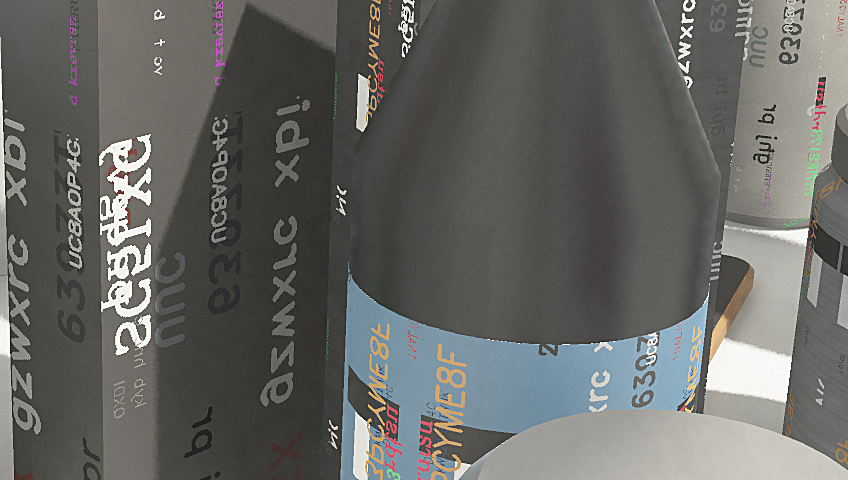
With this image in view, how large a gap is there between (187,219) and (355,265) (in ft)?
0.422

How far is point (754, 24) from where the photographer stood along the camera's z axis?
70.5 centimetres

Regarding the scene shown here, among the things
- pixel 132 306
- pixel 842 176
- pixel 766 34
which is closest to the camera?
pixel 132 306

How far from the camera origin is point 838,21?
70.3 centimetres

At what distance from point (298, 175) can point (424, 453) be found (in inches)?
6.43

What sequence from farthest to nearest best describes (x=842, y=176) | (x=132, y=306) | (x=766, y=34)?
1. (x=766, y=34)
2. (x=842, y=176)
3. (x=132, y=306)

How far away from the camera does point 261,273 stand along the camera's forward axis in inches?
19.21

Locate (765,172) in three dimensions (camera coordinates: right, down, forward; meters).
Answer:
(0.126, -0.025, 0.721)

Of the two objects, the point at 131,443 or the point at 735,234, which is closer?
the point at 131,443

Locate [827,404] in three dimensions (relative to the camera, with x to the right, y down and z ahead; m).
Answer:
(0.104, 0.042, 0.501)

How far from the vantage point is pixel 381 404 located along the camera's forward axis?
13.42 inches

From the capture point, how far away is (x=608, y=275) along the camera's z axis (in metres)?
0.321

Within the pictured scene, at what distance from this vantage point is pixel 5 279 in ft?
2.144

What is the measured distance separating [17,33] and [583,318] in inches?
7.23

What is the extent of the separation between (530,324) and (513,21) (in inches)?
1.96

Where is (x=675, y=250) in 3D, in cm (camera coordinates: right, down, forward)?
(4.2, 0.2, 32.7)

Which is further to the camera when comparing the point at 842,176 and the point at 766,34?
the point at 766,34

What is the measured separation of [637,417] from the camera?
0.998ft

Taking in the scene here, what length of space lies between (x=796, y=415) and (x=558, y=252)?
218 mm

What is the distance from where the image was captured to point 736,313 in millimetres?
650

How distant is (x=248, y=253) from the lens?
18.99 inches

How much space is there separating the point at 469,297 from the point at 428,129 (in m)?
0.029
